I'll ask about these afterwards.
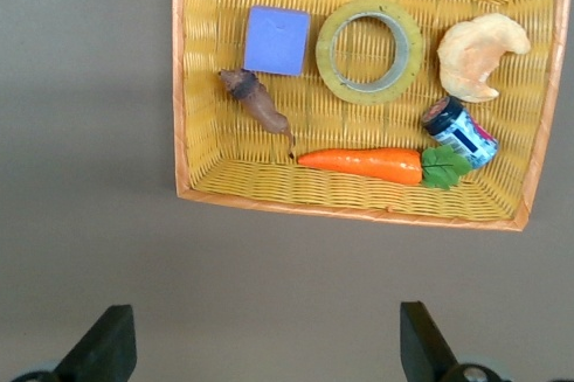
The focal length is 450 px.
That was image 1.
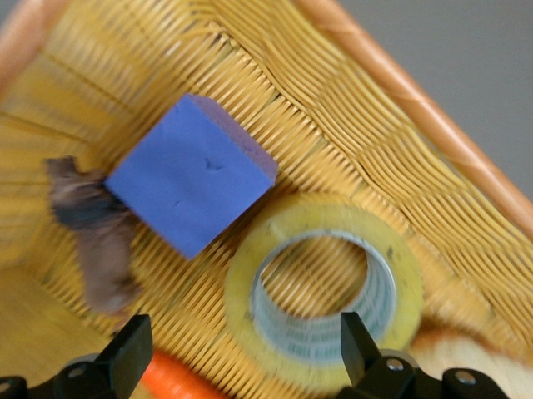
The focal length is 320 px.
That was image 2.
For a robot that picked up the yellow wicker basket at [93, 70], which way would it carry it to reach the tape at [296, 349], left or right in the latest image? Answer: right
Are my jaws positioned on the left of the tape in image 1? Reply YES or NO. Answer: YES
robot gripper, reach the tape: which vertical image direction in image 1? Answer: up
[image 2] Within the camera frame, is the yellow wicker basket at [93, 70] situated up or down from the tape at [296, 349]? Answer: up
